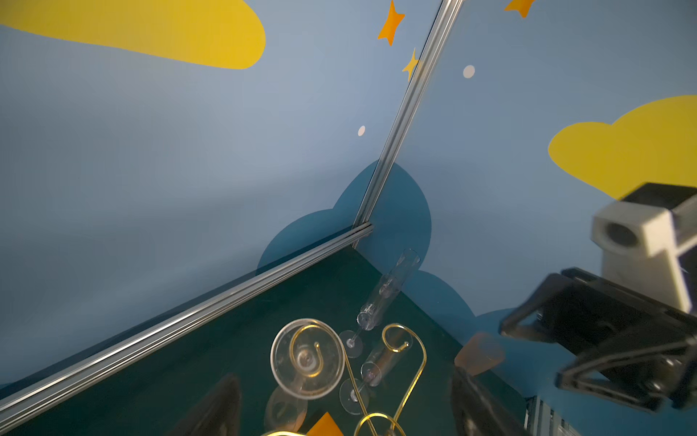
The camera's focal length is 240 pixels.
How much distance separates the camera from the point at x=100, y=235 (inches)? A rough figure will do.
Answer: 12 inches.
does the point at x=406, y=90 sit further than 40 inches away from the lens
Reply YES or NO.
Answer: NO.
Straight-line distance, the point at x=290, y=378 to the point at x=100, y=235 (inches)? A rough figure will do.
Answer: 11 inches.
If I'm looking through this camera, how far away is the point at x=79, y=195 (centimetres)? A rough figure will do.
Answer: 26 centimetres.
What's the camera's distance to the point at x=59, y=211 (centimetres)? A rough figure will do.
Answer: 25 centimetres.
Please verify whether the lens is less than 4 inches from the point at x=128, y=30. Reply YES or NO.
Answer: NO.
